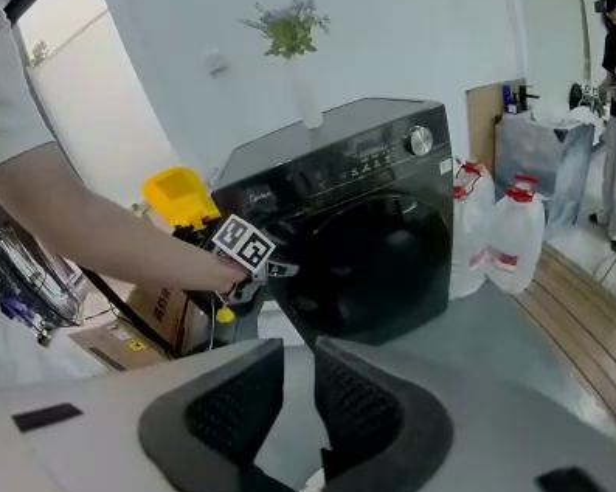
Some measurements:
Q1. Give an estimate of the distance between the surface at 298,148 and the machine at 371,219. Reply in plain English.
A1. The direct distance between the surface at 298,148 and the machine at 371,219 works out to 24 centimetres.

